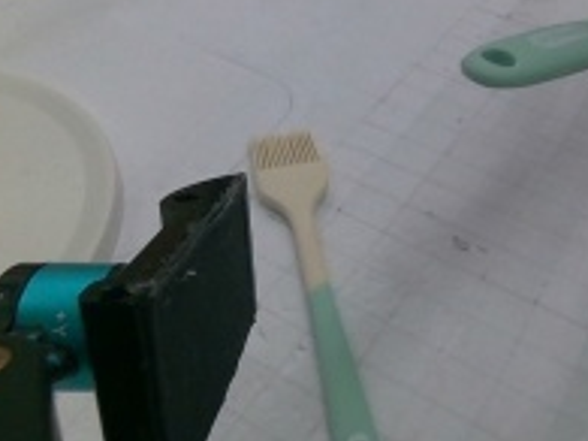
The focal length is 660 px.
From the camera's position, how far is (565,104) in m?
0.34

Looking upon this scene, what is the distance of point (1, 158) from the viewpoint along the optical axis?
0.31 m

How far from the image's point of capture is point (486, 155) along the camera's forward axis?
0.31 meters

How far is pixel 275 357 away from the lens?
0.25 meters

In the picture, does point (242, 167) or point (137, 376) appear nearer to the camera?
point (137, 376)

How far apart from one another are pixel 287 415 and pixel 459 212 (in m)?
0.12

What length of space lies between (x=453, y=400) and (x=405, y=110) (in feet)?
0.53

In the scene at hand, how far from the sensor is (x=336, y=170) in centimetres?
30.9

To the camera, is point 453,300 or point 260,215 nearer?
point 453,300

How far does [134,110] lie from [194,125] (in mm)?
34

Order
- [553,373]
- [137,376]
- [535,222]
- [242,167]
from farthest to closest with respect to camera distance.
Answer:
[242,167] > [535,222] > [553,373] > [137,376]

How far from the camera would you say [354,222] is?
11.32 inches

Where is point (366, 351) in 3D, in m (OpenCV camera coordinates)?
(0.028, 0.049, 0.245)

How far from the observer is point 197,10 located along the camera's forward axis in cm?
41.0

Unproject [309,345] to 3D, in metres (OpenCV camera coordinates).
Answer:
(0.007, 0.046, 0.248)

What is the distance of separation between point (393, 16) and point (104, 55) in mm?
171

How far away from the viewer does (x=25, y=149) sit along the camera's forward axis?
0.32 m

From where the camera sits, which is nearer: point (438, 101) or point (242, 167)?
point (242, 167)

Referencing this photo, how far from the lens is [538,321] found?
0.813ft

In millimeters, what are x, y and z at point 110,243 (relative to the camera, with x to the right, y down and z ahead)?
(-73, 9, 282)

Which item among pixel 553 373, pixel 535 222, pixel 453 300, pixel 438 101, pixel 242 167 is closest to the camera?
pixel 553 373

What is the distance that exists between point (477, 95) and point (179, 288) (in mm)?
296

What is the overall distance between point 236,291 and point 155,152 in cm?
23.6
